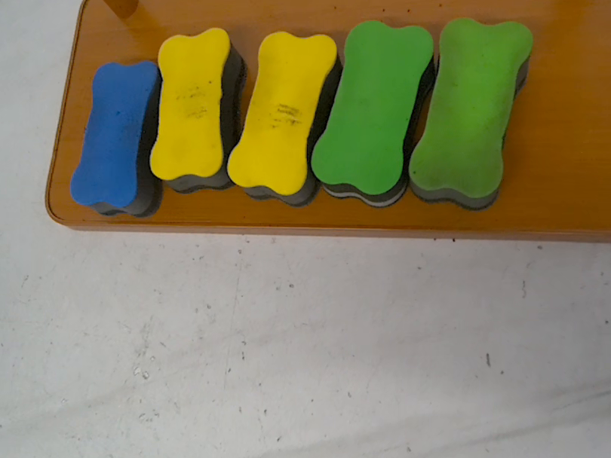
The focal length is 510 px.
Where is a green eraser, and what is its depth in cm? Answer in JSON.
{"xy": [455, 167], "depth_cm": 20.3}
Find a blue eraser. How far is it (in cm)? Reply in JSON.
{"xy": [114, 183], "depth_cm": 24.3}
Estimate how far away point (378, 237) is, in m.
0.235
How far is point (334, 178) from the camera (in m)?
0.216
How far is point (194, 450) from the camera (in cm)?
23.5
